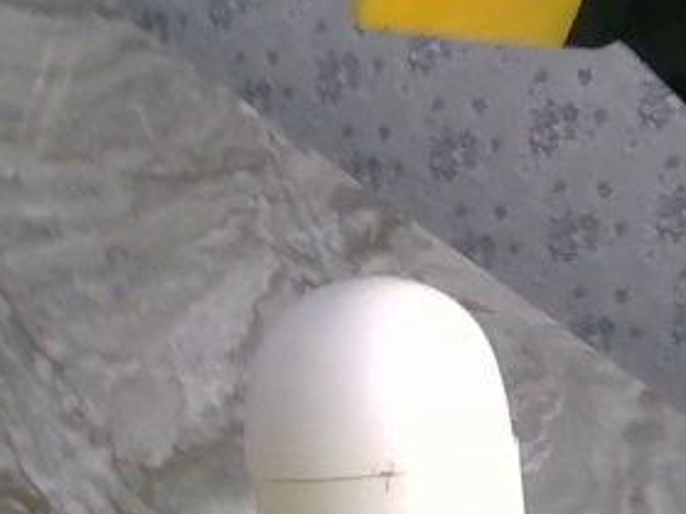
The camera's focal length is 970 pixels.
Let me know the depth of point column 143, row 276. A rough figure will do. Write numbers in words. Answer: Twenty-two inches.
Let me know the depth of point column 114, row 279. A rough figure will do. Write numbers in words. Answer: Twenty-one inches.
How much farther than point column 291, row 510 is point column 308, row 60 from the camera? A rough figure will do. Write numbers in words. Answer: Twenty-nine inches.
